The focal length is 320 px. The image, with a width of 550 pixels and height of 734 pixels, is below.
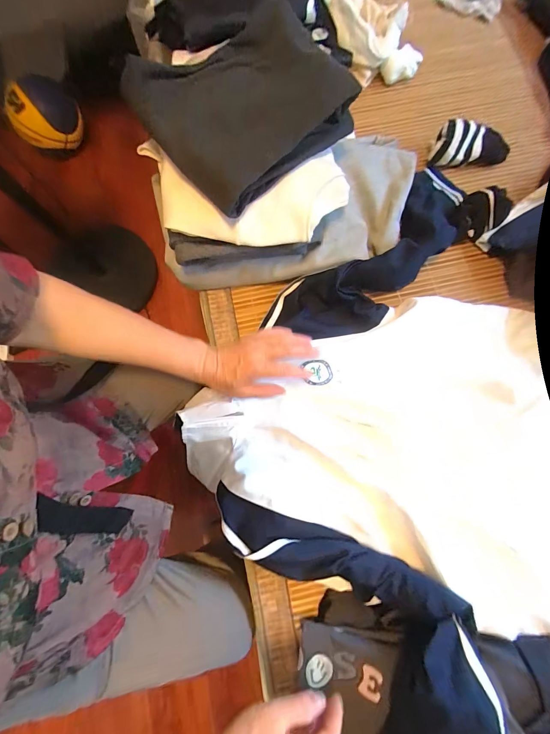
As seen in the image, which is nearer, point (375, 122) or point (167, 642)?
point (167, 642)

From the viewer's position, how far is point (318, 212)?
44.8 cm

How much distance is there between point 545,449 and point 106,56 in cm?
135.0

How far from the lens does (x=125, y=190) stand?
123.2cm

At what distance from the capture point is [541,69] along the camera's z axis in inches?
25.50

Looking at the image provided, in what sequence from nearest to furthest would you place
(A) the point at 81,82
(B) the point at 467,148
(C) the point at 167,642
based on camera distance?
(C) the point at 167,642, (B) the point at 467,148, (A) the point at 81,82

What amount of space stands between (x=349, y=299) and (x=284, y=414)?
0.214m

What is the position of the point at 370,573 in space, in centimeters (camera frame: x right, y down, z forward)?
(12.5, 27.0, 42.1)

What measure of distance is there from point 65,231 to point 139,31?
0.470m

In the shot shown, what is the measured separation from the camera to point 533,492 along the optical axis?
0.454 m

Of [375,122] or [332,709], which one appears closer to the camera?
[332,709]

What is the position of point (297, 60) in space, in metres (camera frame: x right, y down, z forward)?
(0.028, -0.383, 0.402)

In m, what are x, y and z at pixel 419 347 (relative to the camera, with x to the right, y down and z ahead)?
(0.225, -0.030, 0.498)

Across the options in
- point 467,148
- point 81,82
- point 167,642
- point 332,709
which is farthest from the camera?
point 81,82

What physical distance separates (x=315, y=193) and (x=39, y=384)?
44.7cm

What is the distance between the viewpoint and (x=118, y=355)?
38.3 centimetres

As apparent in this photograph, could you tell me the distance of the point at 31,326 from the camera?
32.7 cm

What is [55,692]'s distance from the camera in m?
0.345

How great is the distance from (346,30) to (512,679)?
101.1 cm

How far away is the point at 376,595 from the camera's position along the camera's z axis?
0.421m

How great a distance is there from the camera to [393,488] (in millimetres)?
454

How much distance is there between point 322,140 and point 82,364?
0.449 metres
